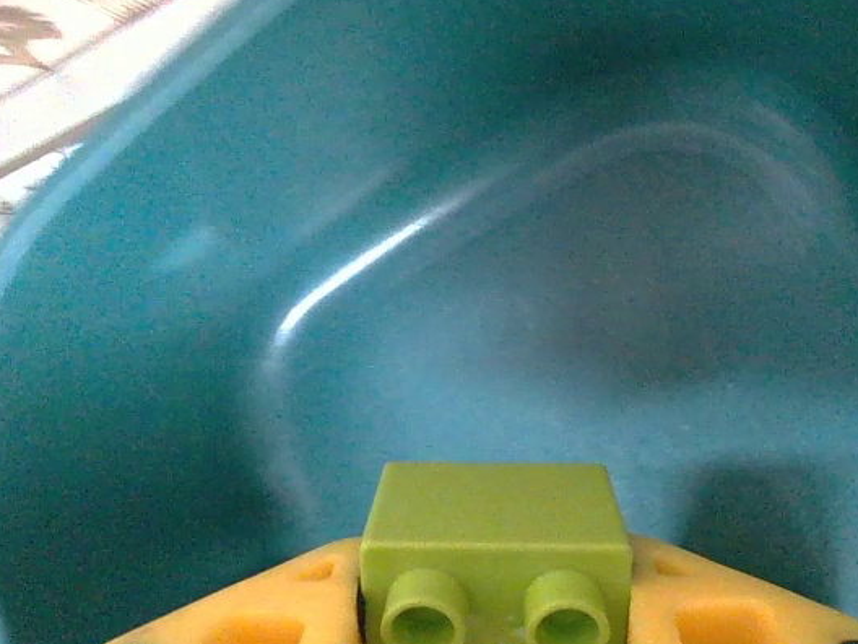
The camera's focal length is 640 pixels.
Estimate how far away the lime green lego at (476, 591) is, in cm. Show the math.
Physical span ≈ 3.1 cm
Edge pixels: (363, 591), (629, 591)
Span in pixels = 629 - 363 = 266 px
Distance from the camera = focal length × physical span / span in pixels = 640 × 3.1 / 266 = 7.5 cm
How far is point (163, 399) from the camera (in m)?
0.13
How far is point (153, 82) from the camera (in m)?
0.09
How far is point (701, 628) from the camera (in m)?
0.07
